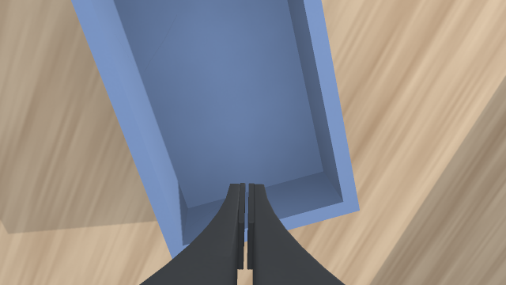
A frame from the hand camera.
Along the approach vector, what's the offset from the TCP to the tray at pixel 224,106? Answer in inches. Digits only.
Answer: 3.5
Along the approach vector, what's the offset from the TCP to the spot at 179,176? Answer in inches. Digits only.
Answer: 3.1
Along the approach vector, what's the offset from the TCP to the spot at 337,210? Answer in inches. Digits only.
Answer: 2.1
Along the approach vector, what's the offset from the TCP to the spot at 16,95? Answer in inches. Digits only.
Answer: 3.3
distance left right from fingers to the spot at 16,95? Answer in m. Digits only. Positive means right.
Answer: -0.105
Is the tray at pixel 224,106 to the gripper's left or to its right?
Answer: left
